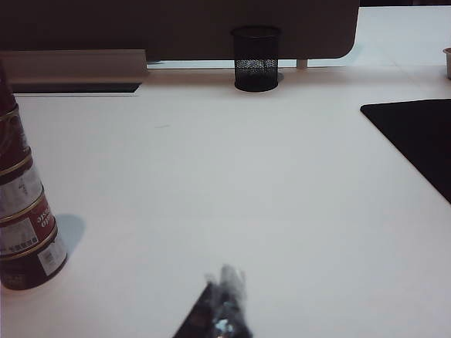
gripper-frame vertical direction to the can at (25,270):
down
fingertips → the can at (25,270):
0.252 m
